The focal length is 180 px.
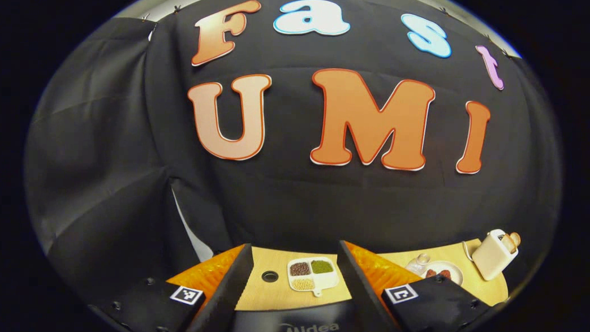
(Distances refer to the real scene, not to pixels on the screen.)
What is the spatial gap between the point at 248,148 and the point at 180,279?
1.661 feet

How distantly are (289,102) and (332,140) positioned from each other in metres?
0.17

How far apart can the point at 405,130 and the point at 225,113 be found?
553mm

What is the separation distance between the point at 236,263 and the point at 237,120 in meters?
0.51

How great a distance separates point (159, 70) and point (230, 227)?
0.90m

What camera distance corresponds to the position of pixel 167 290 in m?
0.06

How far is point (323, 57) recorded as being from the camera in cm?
42.1

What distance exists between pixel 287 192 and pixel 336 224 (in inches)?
8.46

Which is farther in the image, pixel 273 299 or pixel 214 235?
pixel 214 235

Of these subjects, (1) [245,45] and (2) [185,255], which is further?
(2) [185,255]

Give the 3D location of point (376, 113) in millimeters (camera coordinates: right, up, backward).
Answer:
(224, 165, -445)

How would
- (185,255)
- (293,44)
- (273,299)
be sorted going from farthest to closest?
(185,255), (293,44), (273,299)

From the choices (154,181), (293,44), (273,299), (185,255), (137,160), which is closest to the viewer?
(273,299)

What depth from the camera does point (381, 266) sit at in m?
0.10

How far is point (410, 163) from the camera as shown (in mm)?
463

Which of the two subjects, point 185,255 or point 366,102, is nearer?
point 366,102

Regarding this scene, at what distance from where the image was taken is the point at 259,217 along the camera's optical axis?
0.65 meters

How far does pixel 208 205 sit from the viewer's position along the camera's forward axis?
0.76 metres

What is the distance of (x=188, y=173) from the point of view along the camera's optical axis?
2.215ft

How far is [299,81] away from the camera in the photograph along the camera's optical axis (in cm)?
45.5

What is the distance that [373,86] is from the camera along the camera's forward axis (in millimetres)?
421

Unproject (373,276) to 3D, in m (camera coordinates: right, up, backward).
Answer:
(0.051, -0.079, -0.087)

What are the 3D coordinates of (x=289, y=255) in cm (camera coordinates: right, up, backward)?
(-1.9, -36.1, -57.2)
